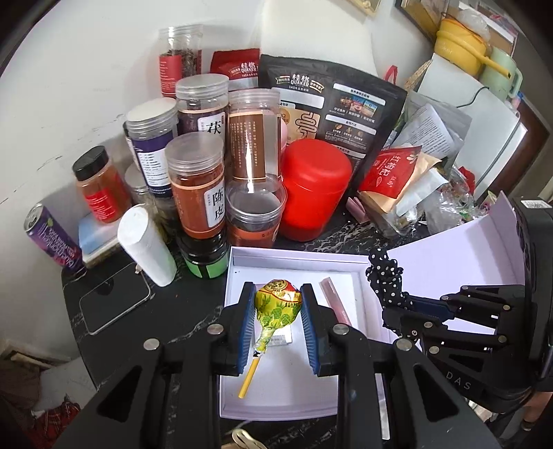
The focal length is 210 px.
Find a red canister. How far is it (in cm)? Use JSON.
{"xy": [312, 190], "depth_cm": 26.5}
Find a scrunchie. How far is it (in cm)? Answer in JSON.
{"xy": [389, 276], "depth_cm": 15.5}
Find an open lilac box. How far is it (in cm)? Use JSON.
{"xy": [242, 257], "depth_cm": 30.0}
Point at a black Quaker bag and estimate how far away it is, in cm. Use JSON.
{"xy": [331, 107], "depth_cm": 27.9}
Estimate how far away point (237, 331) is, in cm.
8.1
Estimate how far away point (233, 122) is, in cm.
20.0
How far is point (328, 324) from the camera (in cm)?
8.5
